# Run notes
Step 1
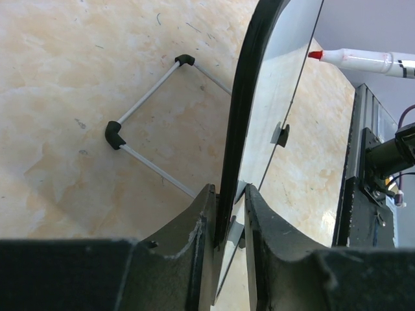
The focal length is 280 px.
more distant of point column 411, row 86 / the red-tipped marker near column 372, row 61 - Point column 411, row 86.
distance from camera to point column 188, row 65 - 346 millimeters.
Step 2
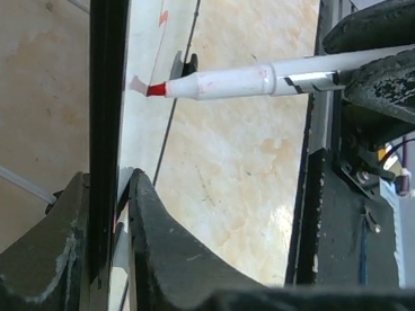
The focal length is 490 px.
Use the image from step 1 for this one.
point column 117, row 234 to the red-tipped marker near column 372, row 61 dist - 198 millimeters.
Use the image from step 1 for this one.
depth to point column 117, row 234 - 215 millimeters.
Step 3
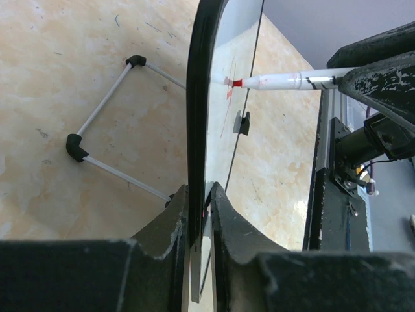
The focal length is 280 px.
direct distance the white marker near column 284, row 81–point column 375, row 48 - 48 millimeters.
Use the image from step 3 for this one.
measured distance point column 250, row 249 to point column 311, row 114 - 552 millimeters.
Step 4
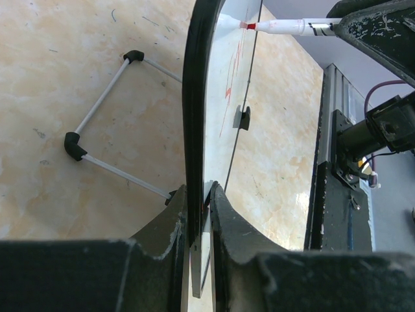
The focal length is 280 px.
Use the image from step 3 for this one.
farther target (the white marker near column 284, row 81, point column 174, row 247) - The white marker near column 284, row 81.
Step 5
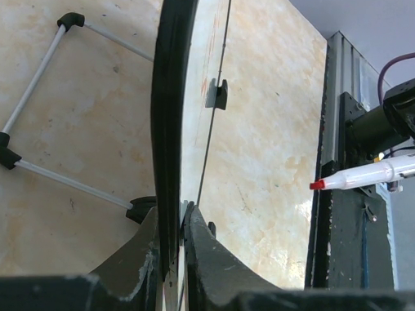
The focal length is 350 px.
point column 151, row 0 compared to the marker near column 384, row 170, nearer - The marker near column 384, row 170.
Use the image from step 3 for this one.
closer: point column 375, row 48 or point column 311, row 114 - Point column 375, row 48.
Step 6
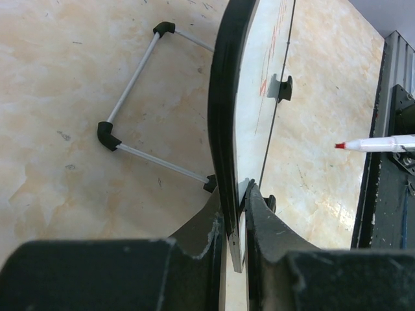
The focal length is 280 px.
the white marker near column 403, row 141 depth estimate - 151 millimeters.
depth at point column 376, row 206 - 363 millimeters.
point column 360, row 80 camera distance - 475 millimeters.
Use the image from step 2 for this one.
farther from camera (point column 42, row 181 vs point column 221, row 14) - Point column 221, row 14.
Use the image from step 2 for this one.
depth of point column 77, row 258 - 90 millimeters.
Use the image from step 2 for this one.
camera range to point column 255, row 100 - 478 millimeters.
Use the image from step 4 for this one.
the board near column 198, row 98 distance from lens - 77 millimeters.
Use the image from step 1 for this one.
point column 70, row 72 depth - 251 millimeters.
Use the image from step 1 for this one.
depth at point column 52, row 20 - 264 millimeters.
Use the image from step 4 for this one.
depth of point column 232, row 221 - 99 millimeters.
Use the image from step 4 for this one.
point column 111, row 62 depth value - 299 millimeters.
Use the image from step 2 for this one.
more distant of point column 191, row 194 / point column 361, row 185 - Point column 361, row 185.
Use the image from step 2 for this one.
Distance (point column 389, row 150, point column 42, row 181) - 477 millimeters.
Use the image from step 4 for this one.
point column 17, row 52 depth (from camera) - 239 millimeters.
